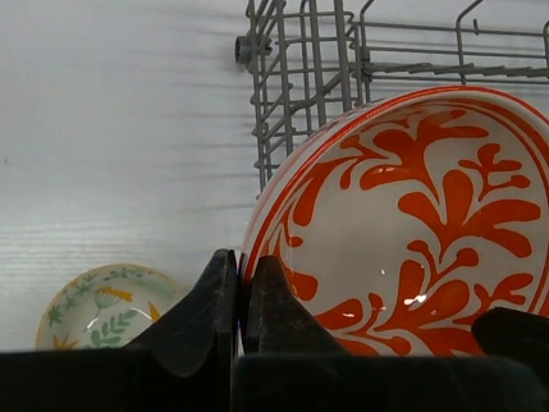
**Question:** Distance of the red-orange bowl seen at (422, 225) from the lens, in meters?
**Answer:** roughly 0.188 m

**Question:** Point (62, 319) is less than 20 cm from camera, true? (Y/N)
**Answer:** N

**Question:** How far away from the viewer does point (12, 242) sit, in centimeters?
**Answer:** roughly 42.3 cm

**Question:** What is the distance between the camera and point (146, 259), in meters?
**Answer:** roughly 0.445 m

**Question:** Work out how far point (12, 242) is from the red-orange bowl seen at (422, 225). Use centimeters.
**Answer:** roughly 36.5 cm

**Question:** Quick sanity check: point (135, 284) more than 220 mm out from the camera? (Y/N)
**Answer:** Y

